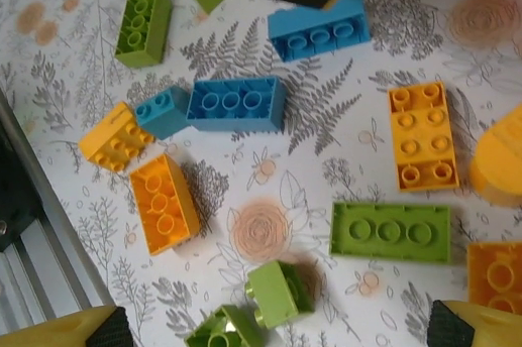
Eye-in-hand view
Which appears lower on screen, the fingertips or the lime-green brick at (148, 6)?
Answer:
the fingertips
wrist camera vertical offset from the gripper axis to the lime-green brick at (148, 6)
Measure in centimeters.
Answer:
5.9 up
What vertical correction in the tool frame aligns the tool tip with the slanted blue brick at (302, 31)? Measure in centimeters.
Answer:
4.6 up
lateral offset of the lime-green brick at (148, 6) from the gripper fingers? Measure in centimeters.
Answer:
10.4 left
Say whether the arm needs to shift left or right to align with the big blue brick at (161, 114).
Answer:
left
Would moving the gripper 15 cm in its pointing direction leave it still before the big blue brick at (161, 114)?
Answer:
yes
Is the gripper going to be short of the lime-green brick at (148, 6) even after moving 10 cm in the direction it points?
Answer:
yes
